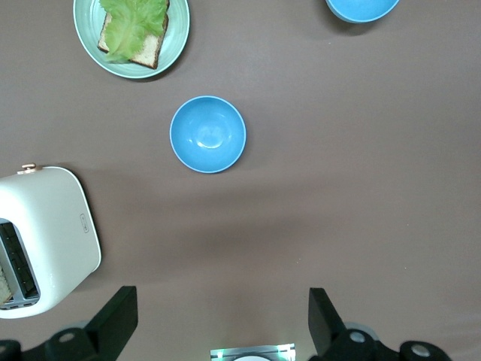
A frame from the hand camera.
Q: how far away is the blue bowl @ (x=207, y=128) from the camera in this shot
A: Roughly 54.9 centimetres.
Q: Where does the blue bowl @ (x=207, y=128) sit laterally compared with the fingertips?
A: Should be 5.6 centimetres to the left.
Q: I'd like to know the vertical offset, gripper frame, from my fingers' line to the blue bowl @ (x=207, y=128).
A: Should be 13.2 centimetres up.
